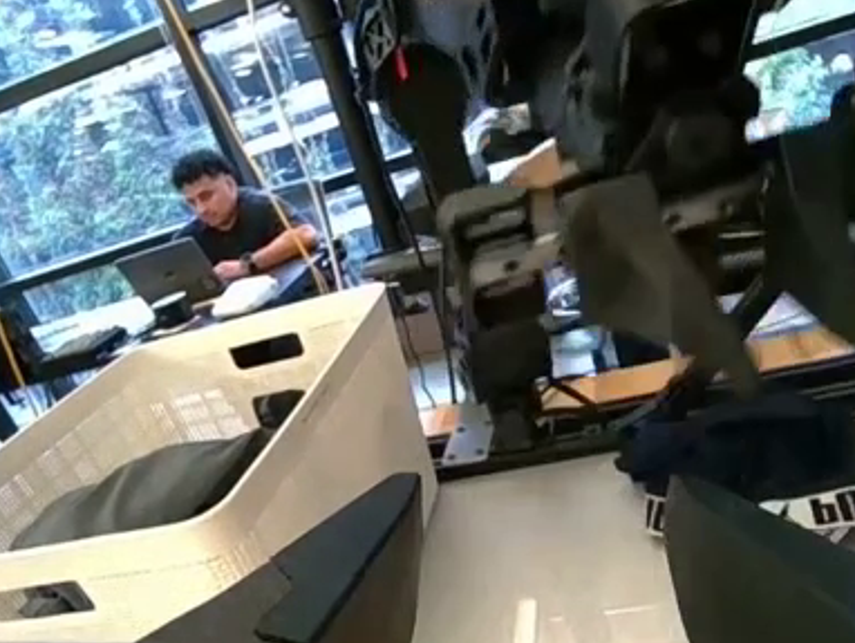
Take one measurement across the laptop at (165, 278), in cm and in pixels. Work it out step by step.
True span ≈ 26.9 cm
Edges: (135, 289), (211, 262)
Span in pixels = √((211 - 135)² + (289 - 262)²) = 81 px
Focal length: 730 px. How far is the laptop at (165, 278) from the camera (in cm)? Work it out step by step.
Distance = focal length × true span / span in pixels = 730 × 26.9 / 81 = 242.4 cm
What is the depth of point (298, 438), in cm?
45.6
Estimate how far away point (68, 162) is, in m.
3.48
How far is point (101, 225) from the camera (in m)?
3.58
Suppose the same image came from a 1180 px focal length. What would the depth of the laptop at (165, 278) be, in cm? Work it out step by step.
Distance = focal length × true span / span in pixels = 1180 × 26.9 / 81 = 391.9 cm
